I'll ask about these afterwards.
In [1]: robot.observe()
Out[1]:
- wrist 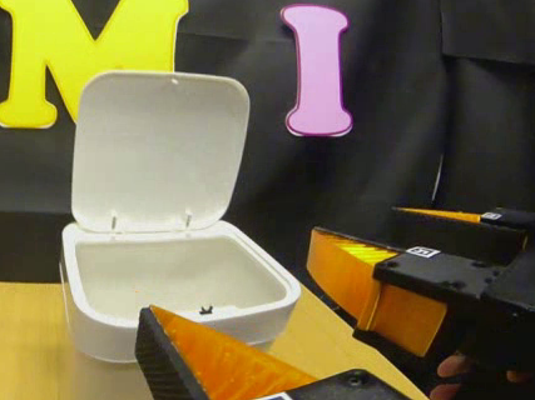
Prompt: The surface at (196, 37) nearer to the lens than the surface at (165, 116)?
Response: nope

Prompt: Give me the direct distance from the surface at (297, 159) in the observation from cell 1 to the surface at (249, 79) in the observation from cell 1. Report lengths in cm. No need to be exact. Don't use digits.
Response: eighteen centimetres

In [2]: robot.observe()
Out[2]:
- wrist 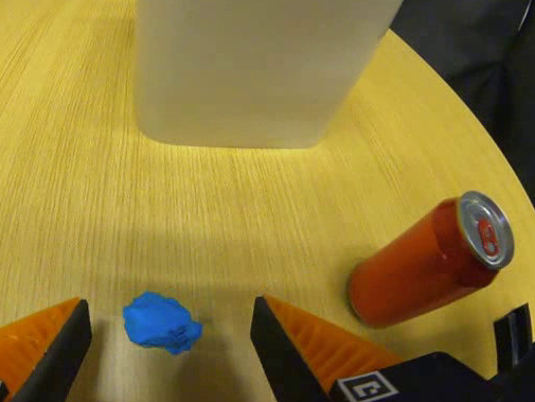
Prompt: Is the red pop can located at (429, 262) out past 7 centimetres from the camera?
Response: yep

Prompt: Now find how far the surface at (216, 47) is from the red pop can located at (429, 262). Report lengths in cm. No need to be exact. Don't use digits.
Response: eighteen centimetres

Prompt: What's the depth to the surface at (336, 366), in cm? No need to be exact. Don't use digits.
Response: ten centimetres

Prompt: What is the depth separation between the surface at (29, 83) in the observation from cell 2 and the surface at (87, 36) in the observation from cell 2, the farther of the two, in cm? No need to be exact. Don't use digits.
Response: six centimetres

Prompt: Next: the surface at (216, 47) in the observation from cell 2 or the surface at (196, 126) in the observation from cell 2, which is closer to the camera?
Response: the surface at (216, 47) in the observation from cell 2

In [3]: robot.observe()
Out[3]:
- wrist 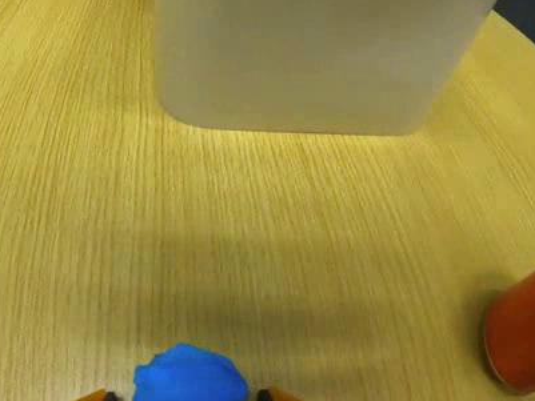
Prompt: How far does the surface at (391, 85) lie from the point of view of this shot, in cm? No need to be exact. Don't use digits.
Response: twenty-four centimetres

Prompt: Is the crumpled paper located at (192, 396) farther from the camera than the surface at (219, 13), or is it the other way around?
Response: the surface at (219, 13)

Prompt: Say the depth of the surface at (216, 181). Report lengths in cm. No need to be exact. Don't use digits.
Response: twenty-three centimetres

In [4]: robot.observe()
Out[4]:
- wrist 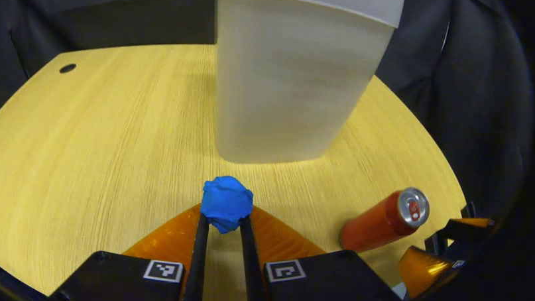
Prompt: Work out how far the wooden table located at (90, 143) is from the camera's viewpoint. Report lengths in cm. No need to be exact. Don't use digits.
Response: twenty-four centimetres

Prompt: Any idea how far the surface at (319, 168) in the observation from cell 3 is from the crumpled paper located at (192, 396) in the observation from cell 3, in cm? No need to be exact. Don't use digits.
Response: seventeen centimetres

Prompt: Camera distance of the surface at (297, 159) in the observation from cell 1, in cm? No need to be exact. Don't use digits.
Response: seventy-five centimetres

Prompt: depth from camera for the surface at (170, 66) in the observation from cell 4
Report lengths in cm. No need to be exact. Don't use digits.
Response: forty-one centimetres

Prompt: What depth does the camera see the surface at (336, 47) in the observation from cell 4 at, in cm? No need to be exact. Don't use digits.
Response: fifteen centimetres

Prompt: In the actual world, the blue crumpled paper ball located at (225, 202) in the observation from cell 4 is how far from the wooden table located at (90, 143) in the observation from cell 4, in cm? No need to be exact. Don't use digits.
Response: twenty-six centimetres

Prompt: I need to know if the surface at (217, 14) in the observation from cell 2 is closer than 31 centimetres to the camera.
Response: yep

